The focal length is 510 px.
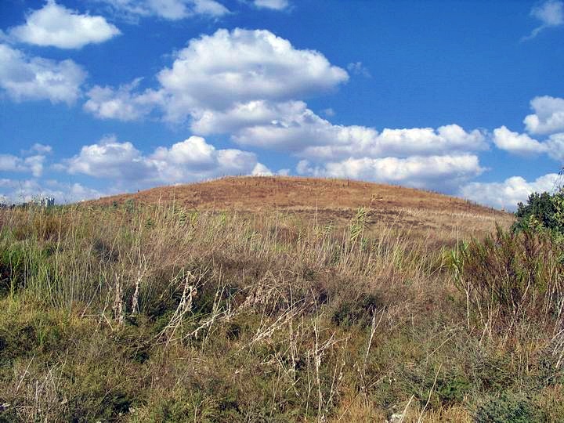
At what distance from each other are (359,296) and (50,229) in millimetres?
5226

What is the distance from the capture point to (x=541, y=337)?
486 cm

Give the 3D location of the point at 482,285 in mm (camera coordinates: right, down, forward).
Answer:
(2422, 896, 6137)

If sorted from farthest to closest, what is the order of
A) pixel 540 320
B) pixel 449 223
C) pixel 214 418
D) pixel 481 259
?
1. pixel 449 223
2. pixel 481 259
3. pixel 540 320
4. pixel 214 418

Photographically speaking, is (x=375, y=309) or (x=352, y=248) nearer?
(x=375, y=309)

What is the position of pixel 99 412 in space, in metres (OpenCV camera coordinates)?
(-1.37, 1.51, 3.82)

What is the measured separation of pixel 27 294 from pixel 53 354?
1.45 meters

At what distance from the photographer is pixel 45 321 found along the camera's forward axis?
16.3ft

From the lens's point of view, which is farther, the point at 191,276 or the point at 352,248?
the point at 352,248

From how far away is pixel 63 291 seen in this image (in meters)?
5.89

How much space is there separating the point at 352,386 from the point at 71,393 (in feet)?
7.41

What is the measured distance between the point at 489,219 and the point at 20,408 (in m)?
28.9

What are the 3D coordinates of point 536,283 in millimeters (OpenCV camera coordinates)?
(2884, 813, 5754)

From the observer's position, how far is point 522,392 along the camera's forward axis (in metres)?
3.78

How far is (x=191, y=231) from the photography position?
27.2 ft

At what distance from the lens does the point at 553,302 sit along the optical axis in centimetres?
549

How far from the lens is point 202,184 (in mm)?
44188

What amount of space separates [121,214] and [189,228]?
2.49 metres

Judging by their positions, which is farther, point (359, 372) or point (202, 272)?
point (202, 272)

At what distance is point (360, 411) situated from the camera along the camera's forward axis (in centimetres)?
395

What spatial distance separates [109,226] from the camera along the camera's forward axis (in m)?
8.07

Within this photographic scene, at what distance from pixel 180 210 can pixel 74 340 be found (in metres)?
4.99

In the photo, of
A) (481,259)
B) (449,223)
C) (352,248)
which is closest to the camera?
(481,259)
